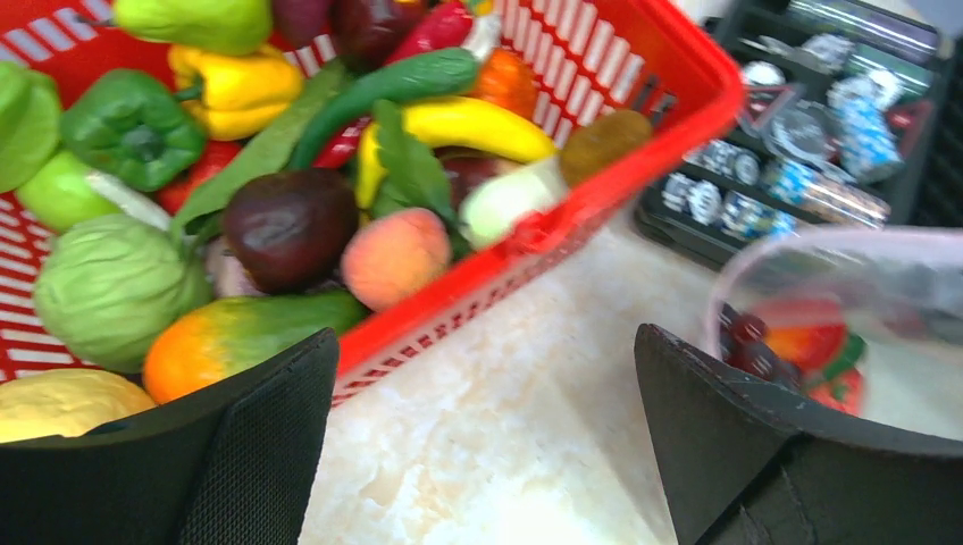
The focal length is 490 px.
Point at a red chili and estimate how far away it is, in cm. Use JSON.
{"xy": [443, 31], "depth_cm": 31.5}
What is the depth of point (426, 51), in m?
0.320
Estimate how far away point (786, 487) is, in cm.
7.4
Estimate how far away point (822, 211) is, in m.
0.428
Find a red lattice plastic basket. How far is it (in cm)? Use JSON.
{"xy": [613, 51], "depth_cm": 31.3}
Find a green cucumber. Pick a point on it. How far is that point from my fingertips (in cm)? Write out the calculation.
Where the fingertips would meet: at (489, 336), depth ≈ 14.9 cm
Green cucumber: at (429, 74), depth ≈ 30.1 cm
Forward = object depth − fingertip depth = 30.1 − 14.9 = 15.2 cm
Right of the fingertips ≈ -3.7 cm
Down from the fingertips ≈ -14.1 cm
Distance = √(forward² + right² + down²) = √(15.2² + (-3.7)² + (-14.1)²) = 21.1 cm
